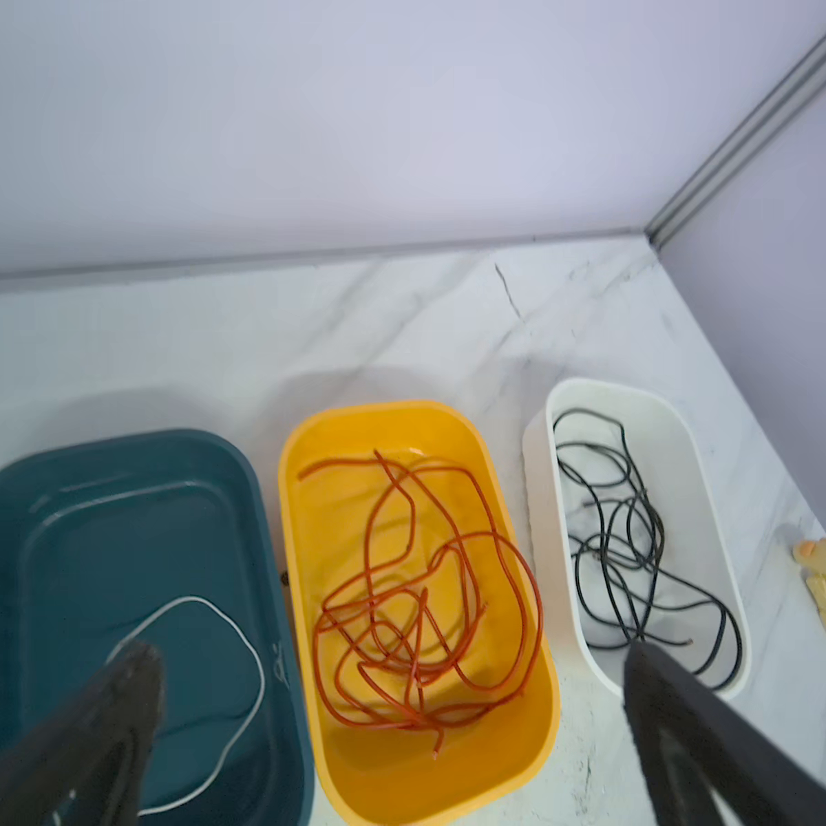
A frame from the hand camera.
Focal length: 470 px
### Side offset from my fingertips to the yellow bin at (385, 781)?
6 mm to the left

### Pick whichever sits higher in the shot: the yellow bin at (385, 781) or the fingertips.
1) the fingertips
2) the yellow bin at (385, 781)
1) the fingertips

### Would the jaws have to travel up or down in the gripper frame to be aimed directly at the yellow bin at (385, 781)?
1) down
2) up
1) down

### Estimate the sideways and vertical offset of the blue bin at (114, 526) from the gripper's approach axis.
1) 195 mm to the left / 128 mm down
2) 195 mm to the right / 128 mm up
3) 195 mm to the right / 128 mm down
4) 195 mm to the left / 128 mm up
1) 195 mm to the left / 128 mm down

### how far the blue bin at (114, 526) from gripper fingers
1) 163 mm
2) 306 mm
2) 306 mm

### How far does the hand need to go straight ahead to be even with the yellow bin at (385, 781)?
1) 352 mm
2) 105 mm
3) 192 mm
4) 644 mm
2) 105 mm

